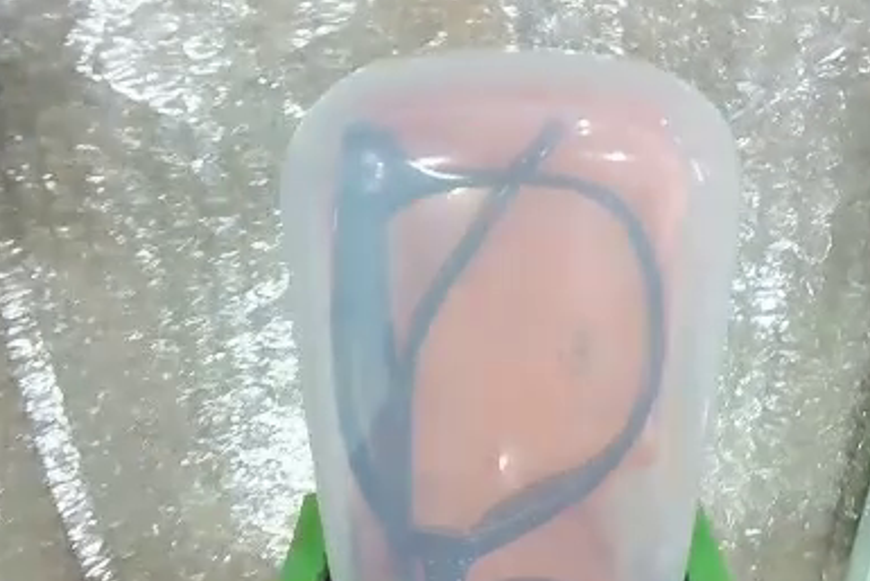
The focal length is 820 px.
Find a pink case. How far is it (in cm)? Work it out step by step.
Location: (509, 439)
Endpoints: (310, 443), (703, 443)
Span in the image = 703 - 310 = 393 px
True span ~ 5.6 cm
Distance = focal length * true span / span in the image = 820 * 5.6 / 393 = 11.7 cm
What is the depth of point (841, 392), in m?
0.193
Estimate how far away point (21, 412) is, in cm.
16.7
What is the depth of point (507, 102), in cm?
9.6
